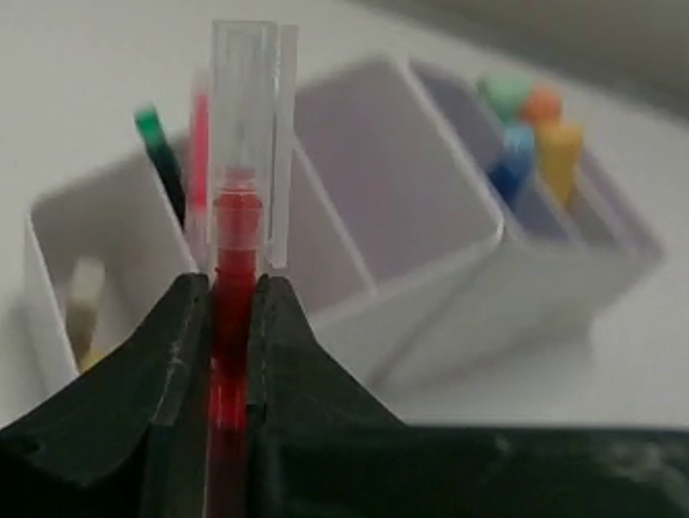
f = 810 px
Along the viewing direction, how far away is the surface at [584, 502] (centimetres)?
3.4 cm

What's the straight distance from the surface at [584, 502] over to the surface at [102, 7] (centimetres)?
49.5 cm

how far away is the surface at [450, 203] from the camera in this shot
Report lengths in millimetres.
303 mm

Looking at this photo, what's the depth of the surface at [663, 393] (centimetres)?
45.1 cm

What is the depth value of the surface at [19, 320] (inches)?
13.6 in

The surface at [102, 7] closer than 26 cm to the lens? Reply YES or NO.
NO

